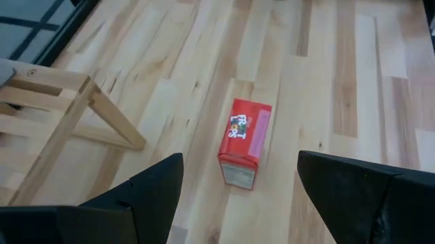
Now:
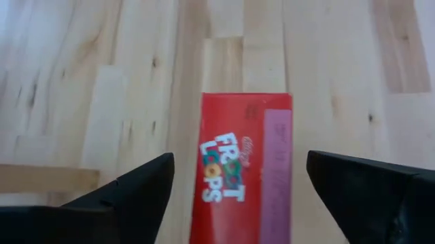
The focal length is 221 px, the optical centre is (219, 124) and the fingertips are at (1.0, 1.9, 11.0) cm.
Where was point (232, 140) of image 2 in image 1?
[244, 117]
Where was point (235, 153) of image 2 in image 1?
[244, 122]
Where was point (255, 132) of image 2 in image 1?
[254, 116]
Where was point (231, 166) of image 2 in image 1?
[242, 126]
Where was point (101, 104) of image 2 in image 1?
[157, 101]
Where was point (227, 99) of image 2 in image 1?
[245, 103]
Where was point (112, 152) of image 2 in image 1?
[157, 132]
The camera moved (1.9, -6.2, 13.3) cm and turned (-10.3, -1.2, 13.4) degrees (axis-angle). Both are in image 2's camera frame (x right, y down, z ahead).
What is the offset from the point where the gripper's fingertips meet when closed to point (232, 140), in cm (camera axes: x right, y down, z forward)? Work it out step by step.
Same point in image 1: (244, 117)
Lens distortion: small
With the camera's turn undone = (244, 117) rotated by (10.3, 1.2, -13.4) degrees = (242, 70)
Disparity in y = 70 - 140 = -70 px
Pixels from centre = 70 - 124 = -54 px
Depth = (focal length × move down - pixels from centre × move ahead) / disparity = (221 × (-6.2) - (-54) × 13.3) / (-70) = (-1370.2 - (-718.2)) / (-70) = -652 / (-70) = 9.3 cm
Right of the camera = (x - centre x) × depth / focal length = (232 - 219) × 9.3 / 221 = 0.5 cm
Down from the camera = (y - centre y) × depth / focal length = (140 - 124) × 9.3 / 221 = 0.7 cm
From the fingertips = (right, down, depth) - fingertips = (0.5, 0.7, 9.3) - (1.0, 1.9, 11.0) = (-0.5, -1.2, -1.7) cm
Between the fingers? maybe
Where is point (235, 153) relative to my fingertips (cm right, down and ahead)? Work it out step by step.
Same point in image 1: (244, 122)
Lens distortion: small
With the camera's turn undone = (244, 122) rotated by (10.3, 1.2, -13.4) degrees = (243, 76)
Disparity in y = 76 - 153 = -77 px
Pixels from centre = 76 - 124 = -48 px
Depth = (focal length × move down - pixels from centre × move ahead) / disparity = (221 × (-6.2) - (-48) × 13.3) / (-77) = (-1370.2 - (-638.4)) / (-77) = -731.8 / (-77) = 9.5 cm
Right of the camera = (x - centre x) × depth / focal length = (235 - 219) × 9.5 / 221 = 0.7 cm
Down from the camera = (y - centre y) × depth / focal length = (153 - 124) × 9.5 / 221 = 1.2 cm
From the fingertips = (right, down, depth) - fingertips = (0.7, 1.2, 9.5) - (1.0, 1.9, 11.0) = (-0.3, -0.7, -1.5) cm
Between the fingers? maybe
